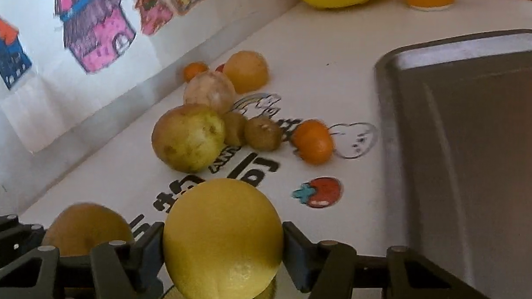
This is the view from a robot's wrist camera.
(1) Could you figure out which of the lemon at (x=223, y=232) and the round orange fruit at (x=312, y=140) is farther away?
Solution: The round orange fruit is more distant.
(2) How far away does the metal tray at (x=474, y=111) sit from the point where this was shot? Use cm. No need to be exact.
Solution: It's roughly 19 cm from the lens.
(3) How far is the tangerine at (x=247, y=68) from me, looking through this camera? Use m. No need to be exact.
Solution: It's about 0.32 m away.
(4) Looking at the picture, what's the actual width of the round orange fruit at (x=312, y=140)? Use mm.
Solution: Best guess: 25 mm.
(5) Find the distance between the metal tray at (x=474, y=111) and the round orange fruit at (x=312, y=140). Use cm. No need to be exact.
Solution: Approximately 13 cm.
